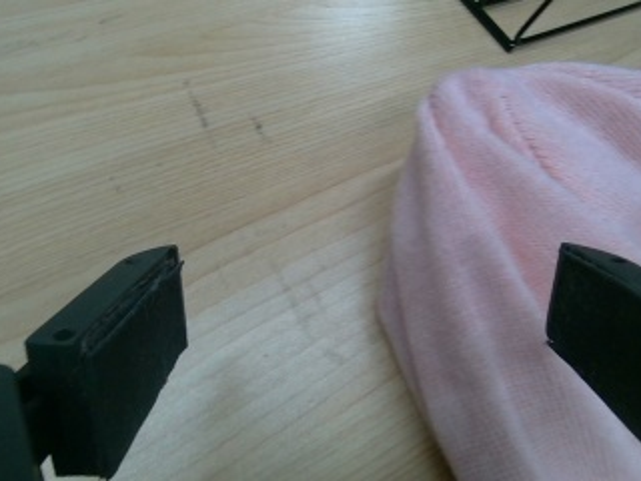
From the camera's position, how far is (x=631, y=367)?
0.248ft

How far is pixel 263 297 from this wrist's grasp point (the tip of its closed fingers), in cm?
5.5

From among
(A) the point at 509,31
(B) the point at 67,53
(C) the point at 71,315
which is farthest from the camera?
(A) the point at 509,31

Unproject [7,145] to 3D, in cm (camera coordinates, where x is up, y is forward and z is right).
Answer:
(3.9, 17.7, -12.9)

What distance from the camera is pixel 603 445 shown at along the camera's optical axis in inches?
5.46

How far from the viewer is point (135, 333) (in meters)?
0.08

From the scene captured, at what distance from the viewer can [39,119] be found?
18.4 centimetres

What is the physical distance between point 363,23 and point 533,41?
92 millimetres

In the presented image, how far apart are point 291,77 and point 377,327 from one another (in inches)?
4.90

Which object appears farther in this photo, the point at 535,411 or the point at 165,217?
the point at 165,217

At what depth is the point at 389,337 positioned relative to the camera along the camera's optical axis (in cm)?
15.6

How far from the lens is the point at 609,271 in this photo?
8.2 cm

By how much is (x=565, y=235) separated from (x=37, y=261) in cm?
19.9

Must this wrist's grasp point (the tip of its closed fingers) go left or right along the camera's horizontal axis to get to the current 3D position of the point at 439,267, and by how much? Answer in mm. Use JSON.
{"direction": "right", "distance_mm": 36}

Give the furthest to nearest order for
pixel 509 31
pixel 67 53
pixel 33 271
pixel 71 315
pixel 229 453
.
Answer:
pixel 509 31
pixel 67 53
pixel 33 271
pixel 229 453
pixel 71 315

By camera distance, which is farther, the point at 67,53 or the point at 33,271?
the point at 67,53

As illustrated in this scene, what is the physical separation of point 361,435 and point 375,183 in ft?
0.32

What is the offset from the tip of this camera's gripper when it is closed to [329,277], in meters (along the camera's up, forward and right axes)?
(-0.006, 0.050, -0.006)

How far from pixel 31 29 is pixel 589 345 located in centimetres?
25.8

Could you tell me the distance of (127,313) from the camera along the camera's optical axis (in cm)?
7.4

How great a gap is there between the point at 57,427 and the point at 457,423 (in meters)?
0.12

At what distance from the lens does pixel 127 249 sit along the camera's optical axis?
162mm

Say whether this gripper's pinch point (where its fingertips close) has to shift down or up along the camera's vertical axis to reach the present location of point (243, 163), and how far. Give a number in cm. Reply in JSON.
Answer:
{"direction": "up", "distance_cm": 4.0}

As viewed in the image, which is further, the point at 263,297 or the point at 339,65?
the point at 339,65

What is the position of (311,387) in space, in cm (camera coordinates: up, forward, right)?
(-4.9, 14.6, -0.3)

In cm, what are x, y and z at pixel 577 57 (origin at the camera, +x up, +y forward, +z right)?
(9.7, 22.9, 13.7)

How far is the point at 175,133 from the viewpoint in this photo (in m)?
0.19
